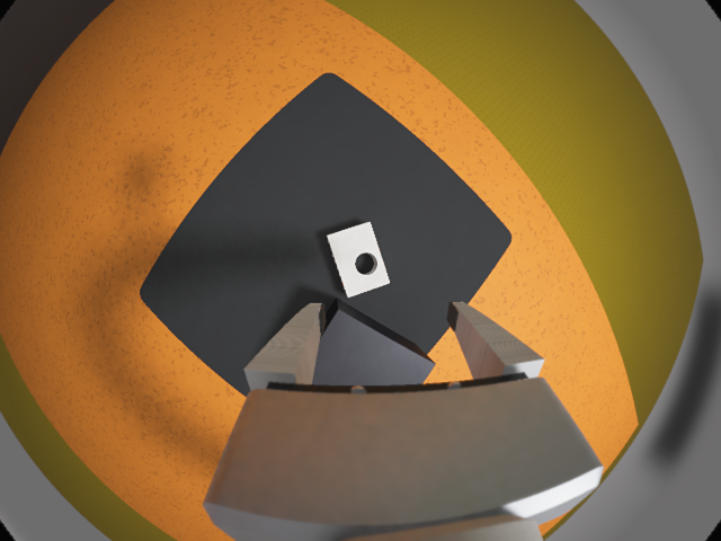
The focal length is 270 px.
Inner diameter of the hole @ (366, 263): 0.024 m
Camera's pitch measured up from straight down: 8 deg
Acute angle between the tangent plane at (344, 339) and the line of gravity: 90 deg
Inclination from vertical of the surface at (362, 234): 90 deg
